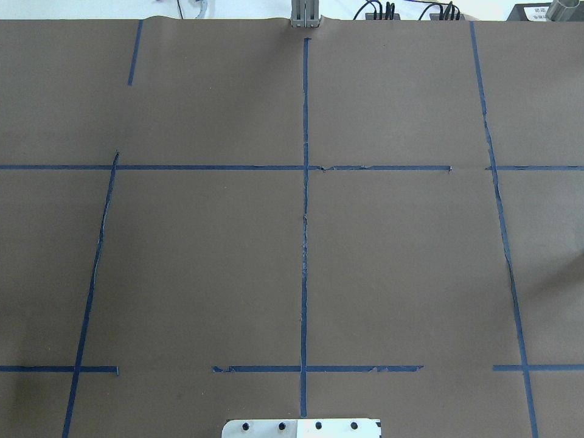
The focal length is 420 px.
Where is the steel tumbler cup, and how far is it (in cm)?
(556, 11), 108.1 cm
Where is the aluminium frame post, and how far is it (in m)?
(305, 13), 0.992 m
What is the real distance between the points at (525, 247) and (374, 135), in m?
0.384
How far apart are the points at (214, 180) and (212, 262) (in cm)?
17.7
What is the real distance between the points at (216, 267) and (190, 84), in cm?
44.4
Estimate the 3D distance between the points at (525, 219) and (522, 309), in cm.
18.4
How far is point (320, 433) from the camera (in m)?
0.706
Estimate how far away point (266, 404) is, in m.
0.735
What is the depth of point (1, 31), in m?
1.023
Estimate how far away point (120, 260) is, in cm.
82.5
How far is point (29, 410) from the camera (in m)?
0.729
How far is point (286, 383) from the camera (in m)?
0.748
